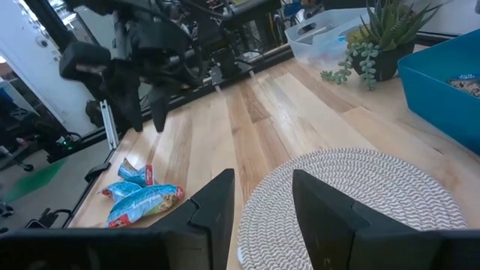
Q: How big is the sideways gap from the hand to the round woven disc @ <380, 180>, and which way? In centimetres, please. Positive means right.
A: 12.9
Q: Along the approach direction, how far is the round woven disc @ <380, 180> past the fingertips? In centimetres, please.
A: 11.6
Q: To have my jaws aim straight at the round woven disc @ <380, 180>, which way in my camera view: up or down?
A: down
